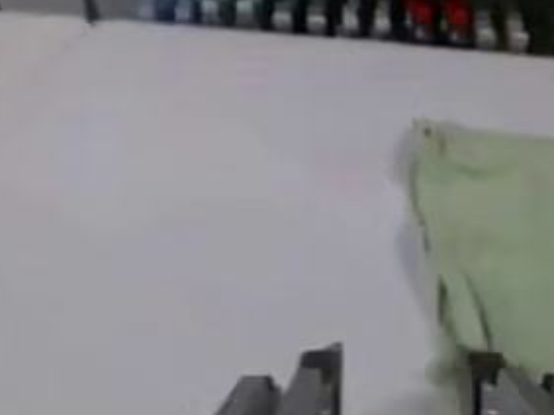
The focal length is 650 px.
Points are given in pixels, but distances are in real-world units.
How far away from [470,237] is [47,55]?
0.43 meters

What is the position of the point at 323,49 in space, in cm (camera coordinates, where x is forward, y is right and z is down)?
(64.0, 4.8, -15.6)

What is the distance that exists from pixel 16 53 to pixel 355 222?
38.8cm

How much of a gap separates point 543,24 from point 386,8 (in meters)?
0.34

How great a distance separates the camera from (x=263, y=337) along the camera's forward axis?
1.093 ft

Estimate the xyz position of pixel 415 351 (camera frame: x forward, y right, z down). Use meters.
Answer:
(0.322, 0.071, 0.073)

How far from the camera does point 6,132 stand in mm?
507

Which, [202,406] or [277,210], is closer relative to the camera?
[202,406]

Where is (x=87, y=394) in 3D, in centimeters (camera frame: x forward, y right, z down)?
(30.9, -8.5, 8.6)

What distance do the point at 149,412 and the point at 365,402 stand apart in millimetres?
98

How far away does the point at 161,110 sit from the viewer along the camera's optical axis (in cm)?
53.4

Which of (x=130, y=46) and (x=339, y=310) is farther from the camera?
(x=130, y=46)

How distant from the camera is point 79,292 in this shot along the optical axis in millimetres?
364

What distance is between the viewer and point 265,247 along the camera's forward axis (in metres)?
0.39

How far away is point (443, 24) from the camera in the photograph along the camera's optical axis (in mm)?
1357

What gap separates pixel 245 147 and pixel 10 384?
23.5 cm

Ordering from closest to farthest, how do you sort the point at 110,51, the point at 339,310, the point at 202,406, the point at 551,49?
the point at 202,406, the point at 339,310, the point at 110,51, the point at 551,49

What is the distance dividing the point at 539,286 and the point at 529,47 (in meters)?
1.19

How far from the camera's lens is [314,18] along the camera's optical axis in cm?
140.0

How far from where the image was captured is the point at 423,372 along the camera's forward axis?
311mm

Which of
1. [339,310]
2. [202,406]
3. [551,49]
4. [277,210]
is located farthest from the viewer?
[551,49]

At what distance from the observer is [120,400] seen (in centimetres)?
30.5

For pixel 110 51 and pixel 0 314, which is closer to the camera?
pixel 0 314
